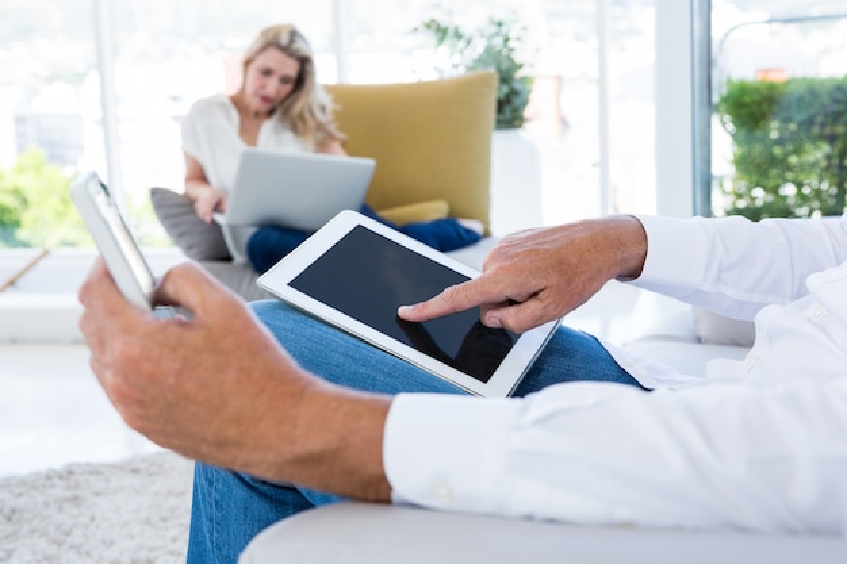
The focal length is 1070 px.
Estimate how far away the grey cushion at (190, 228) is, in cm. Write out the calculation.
Edge pixels: (151, 188), (224, 261)
Real size ≈ 27.3 cm
Size in the image = √((224 - 151)² + (261 - 188)²) = 103 px
Distance = focal length × real size / size in the image = 1070 × 27.3 / 103 = 283.6 cm
